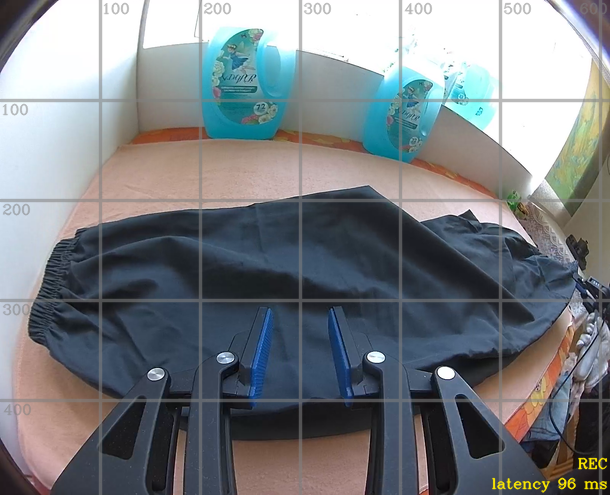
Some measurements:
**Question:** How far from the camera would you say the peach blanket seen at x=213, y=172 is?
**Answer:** 28.4 centimetres

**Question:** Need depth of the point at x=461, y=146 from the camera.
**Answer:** 52.6 centimetres

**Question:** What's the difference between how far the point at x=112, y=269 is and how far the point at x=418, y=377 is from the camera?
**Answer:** 8.3 centimetres

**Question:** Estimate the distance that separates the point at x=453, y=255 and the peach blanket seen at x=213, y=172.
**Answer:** 30.6 centimetres

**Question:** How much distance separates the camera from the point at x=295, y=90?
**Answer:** 37.7 centimetres

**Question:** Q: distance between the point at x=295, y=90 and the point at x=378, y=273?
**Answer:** 38.1 centimetres

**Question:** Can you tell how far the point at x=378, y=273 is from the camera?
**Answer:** 20.8 centimetres

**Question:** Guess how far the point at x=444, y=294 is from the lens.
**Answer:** 20.5 centimetres

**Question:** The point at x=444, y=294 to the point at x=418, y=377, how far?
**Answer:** 17.4 centimetres

